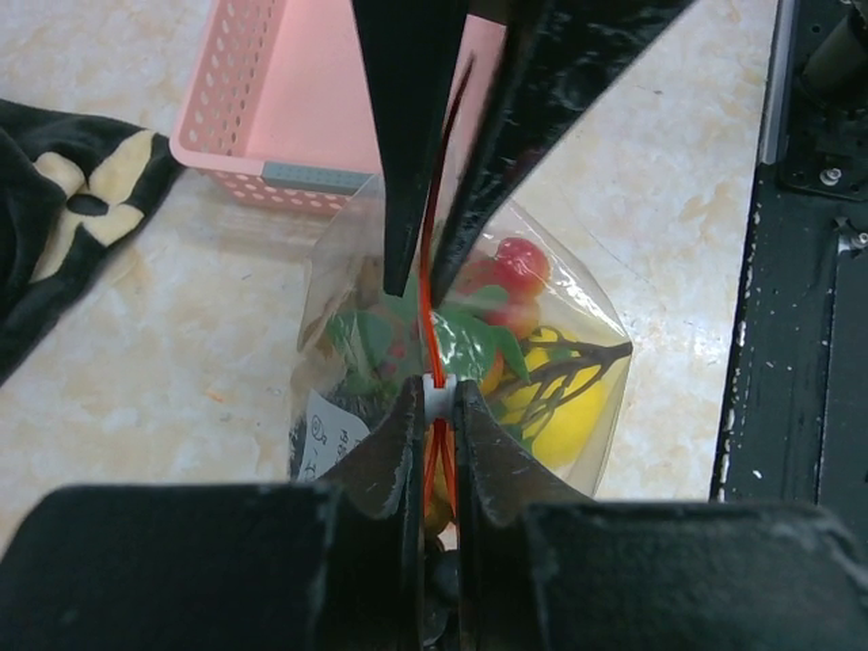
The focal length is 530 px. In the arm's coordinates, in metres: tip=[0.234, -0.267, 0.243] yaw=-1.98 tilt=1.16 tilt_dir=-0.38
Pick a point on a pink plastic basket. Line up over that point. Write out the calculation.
Pink plastic basket: pixel (275, 122)
Where the gripper would land: (471, 445)
Offset right in the picture ~ -0.154 m
Offset up in the picture ~ 0.257 m
Picture right, in the arm's axes = (cos(yaw), sin(yaw)) = (cos(-1.98), sin(-1.98)) = (-0.398, -0.917)
Picture up, in the arm's axes = (-sin(yaw), cos(yaw)) = (0.917, -0.398)
Move = offset right * picture right + offset up * picture up = -0.154 * (-0.398, -0.917) + 0.257 * (0.917, -0.398) = (0.297, 0.039) m
Goal = tip + move = (0.234, -0.267) + (0.297, 0.039) = (0.531, -0.228) m
Length of the move = sqrt(0.297**2 + 0.039**2) = 0.300 m
Lined up before moving (within 0.02 m)? 0.300 >= 0.02, so no
